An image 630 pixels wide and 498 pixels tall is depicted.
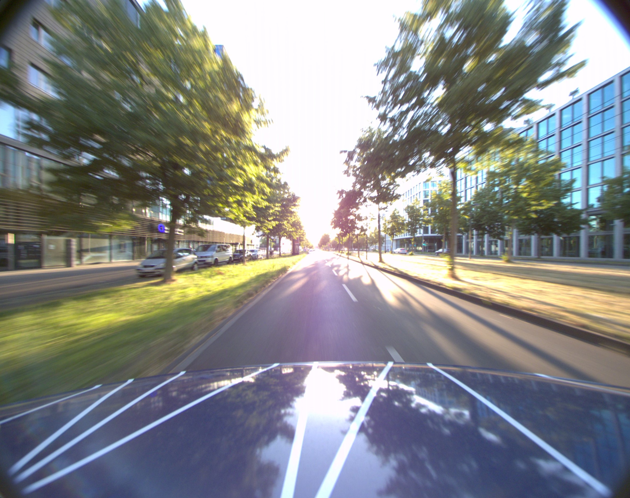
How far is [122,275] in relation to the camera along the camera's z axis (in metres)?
13.6

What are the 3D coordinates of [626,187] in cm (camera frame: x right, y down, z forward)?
(2681, -555, 1913)

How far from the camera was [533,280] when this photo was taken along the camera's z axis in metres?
9.70

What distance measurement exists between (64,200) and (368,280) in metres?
10.7

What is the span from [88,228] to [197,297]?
3333mm

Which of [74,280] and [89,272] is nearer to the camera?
[74,280]

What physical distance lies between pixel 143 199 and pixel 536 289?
46.5 feet

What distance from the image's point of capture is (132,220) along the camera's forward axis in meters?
6.04

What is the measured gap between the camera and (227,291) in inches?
317

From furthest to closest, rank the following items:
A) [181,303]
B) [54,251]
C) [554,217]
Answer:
[554,217], [54,251], [181,303]

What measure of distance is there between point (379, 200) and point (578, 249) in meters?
43.7

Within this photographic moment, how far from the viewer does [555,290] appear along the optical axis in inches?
295

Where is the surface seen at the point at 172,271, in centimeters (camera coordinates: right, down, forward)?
(-614, 84, 944)

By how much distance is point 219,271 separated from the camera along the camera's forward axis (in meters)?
14.4

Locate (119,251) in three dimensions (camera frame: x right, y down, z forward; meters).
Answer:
(-19.70, -0.01, 22.13)

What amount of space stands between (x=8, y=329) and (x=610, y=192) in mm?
37227

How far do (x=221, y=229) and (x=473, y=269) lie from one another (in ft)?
141

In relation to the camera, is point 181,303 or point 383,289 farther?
point 383,289

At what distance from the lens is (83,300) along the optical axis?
671 cm

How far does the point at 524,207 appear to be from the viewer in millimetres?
17512

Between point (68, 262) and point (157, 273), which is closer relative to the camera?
point (157, 273)

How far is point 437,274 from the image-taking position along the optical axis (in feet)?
38.7

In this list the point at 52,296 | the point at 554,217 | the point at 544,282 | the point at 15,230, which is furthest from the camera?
the point at 554,217
